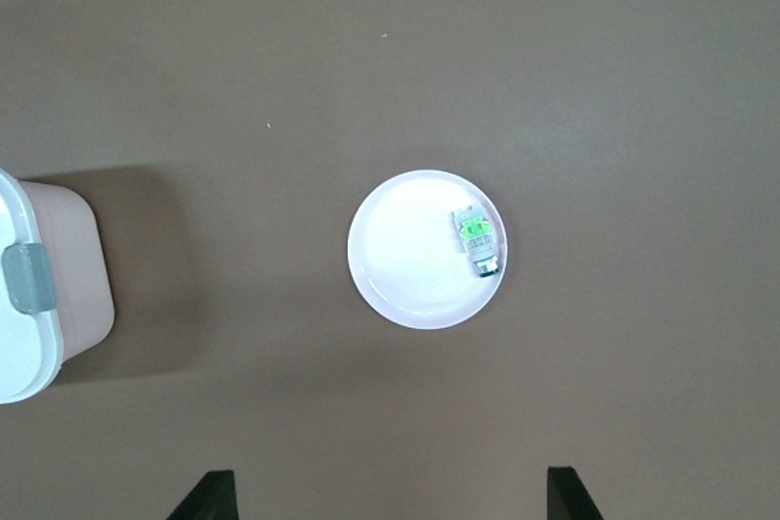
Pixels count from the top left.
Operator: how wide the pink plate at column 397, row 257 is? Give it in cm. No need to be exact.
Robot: 19
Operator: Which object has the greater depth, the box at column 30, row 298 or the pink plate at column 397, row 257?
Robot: pink plate
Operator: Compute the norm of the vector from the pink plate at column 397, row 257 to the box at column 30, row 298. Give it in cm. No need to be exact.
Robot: 36
